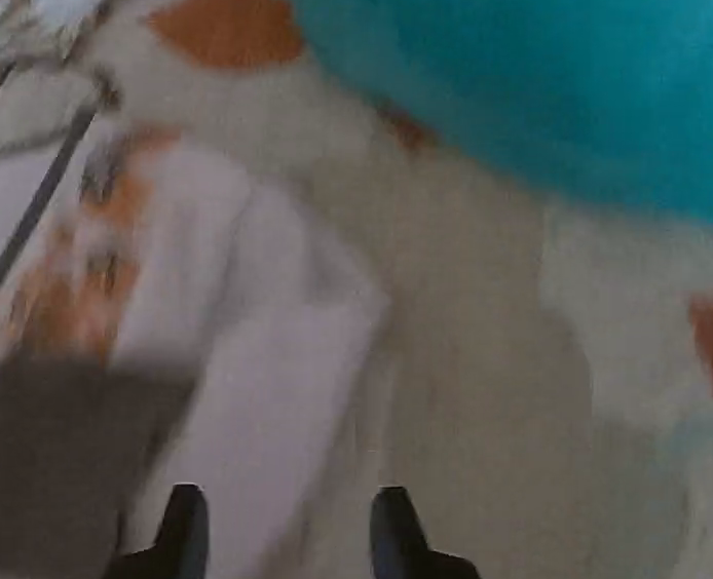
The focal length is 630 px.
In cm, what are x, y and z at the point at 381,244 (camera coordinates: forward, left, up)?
(25.6, -1.0, 1.8)

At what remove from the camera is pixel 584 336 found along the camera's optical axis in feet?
0.775

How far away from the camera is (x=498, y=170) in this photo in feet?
0.890

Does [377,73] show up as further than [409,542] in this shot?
Yes

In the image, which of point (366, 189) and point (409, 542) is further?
point (366, 189)

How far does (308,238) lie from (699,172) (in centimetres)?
16.6

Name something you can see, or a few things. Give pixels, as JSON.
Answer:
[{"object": "dark cuff", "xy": [60, 463]}]

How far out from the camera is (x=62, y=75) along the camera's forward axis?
319mm

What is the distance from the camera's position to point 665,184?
241 mm

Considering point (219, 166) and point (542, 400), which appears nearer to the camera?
point (542, 400)

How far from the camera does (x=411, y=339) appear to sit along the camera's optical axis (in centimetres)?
23.6

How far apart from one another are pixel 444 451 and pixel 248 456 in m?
0.069

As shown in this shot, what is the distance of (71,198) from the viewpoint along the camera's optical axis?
0.888 ft

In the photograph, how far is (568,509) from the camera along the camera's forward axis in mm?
204

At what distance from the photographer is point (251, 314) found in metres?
0.238

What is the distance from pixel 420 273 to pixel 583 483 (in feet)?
0.333

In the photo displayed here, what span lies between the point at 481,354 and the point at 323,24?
169 millimetres

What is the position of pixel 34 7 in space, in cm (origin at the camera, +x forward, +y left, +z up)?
(33.5, 19.8, 18.4)
